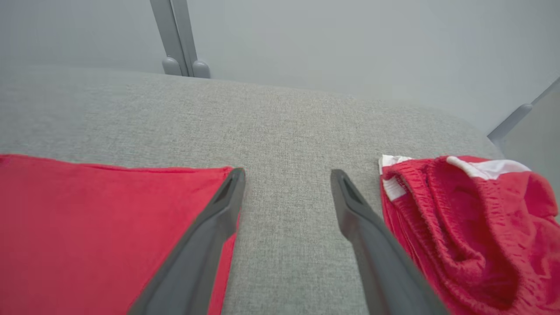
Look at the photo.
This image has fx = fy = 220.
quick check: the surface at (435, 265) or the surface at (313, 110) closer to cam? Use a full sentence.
Between the surface at (435, 265) and the surface at (313, 110), the lens is nearest to the surface at (435, 265).
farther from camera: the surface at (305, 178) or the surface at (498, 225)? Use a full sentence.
Between the surface at (305, 178) and the surface at (498, 225), the greater distance from the camera belongs to the surface at (305, 178).
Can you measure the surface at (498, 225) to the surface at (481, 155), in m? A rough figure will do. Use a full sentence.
A straight line from the surface at (498, 225) to the surface at (481, 155) would be 0.16 m long.
